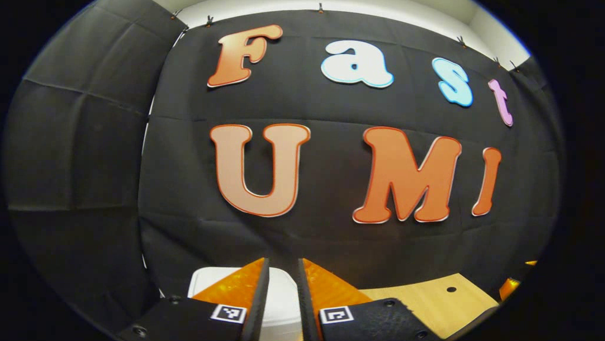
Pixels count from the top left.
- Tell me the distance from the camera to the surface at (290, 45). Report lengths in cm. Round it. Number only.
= 61
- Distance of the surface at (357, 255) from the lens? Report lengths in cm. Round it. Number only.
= 61
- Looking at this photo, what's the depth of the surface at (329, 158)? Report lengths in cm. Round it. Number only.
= 58
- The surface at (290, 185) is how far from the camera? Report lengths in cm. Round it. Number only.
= 59
